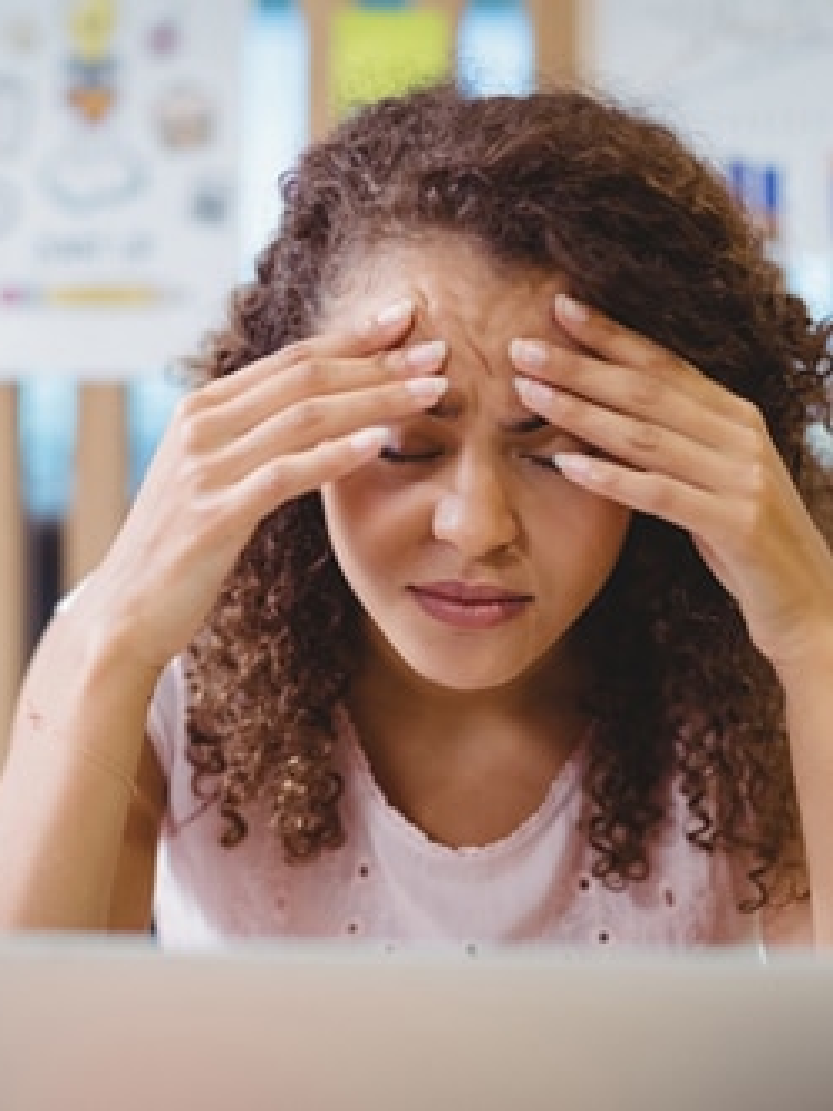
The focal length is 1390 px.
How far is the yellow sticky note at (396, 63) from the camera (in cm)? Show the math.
Edge pixels: (325, 59), (453, 59)
Real size ≈ 13.5 cm
Apparent size = 453 − 325 = 128 px
Depth = focal length × real size ÷ apparent size = 1390 × 13.5 ÷ 128 = 146.6 cm
